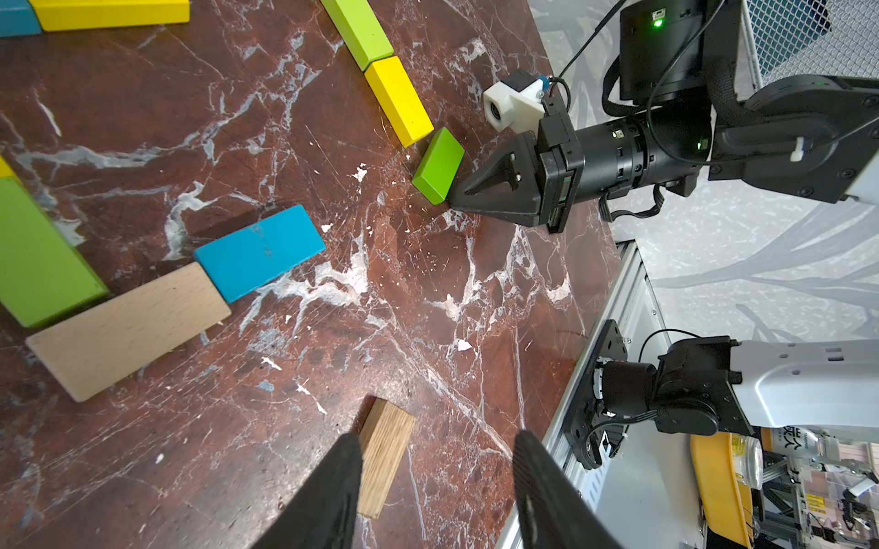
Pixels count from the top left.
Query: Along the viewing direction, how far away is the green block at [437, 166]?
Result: Approximately 26.6 centimetres.
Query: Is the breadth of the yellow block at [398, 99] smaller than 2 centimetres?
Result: nope
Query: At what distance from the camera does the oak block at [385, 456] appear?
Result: The camera is 20.0 centimetres from the oak block at [385, 456].
